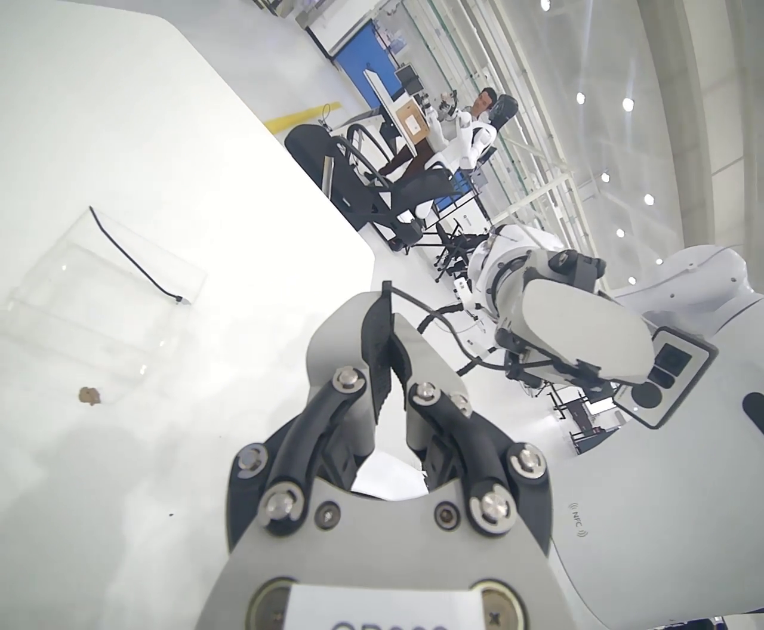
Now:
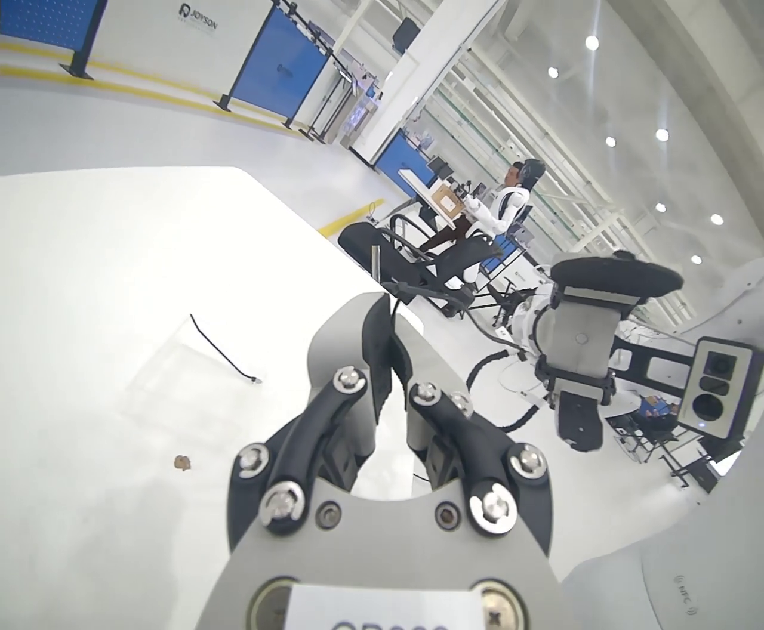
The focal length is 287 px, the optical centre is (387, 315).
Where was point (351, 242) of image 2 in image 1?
[301, 147]
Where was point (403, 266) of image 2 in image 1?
[356, 187]
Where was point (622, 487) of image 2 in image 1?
[514, 415]
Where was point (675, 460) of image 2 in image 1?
[559, 397]
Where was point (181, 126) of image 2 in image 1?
out of view
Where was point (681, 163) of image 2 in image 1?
[637, 137]
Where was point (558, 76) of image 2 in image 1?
[549, 10]
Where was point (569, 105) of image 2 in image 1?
[552, 46]
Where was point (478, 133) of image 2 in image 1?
[455, 51]
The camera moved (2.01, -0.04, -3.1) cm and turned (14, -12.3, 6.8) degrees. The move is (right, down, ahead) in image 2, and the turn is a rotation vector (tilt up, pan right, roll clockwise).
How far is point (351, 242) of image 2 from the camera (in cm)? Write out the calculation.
Same point in image 1: (301, 147)
Lens distortion: small
Corrected for the turn = (301, 147) rotated by (-14, 12.3, -6.8) degrees = (357, 242)
Parallax in x = 357 - 351 = 6 px, too small to triangulate
Depth by eye: about 126.0 cm
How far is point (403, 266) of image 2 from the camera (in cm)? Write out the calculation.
Same point in image 1: (356, 187)
Lens distortion: small
Corrected for the turn = (356, 187) rotated by (-14, 12.3, -6.8) degrees = (408, 265)
Parallax in x = 408 - 403 = 5 px, too small to triangulate
Depth by eye: about 143.4 cm
